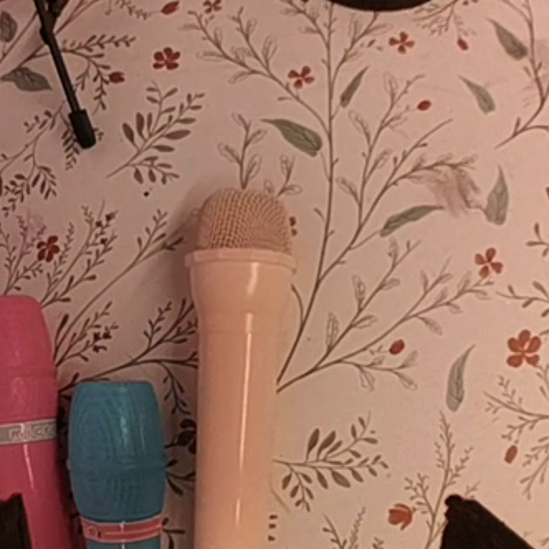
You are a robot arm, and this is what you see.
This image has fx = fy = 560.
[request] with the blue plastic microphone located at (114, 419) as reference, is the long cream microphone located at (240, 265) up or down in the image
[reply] Up.
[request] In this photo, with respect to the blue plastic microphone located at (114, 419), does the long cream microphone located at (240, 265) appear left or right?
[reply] Right.
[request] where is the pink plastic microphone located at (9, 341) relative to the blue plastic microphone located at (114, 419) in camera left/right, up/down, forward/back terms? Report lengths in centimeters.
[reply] Left: 5.3cm, up: 2.9cm and forward: 1.7cm.
